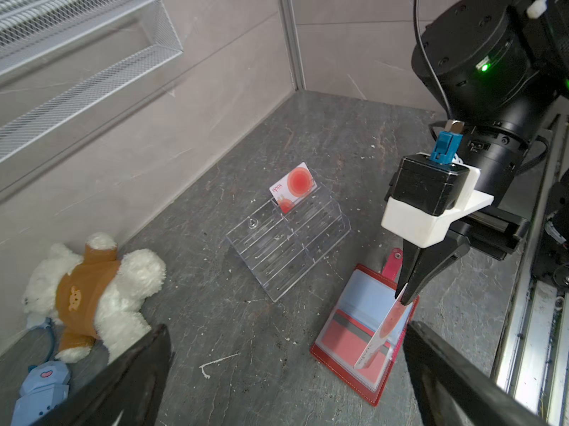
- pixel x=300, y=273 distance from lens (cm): 45
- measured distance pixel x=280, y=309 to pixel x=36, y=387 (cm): 39
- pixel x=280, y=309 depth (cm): 42
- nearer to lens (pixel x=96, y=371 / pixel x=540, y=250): pixel x=540, y=250
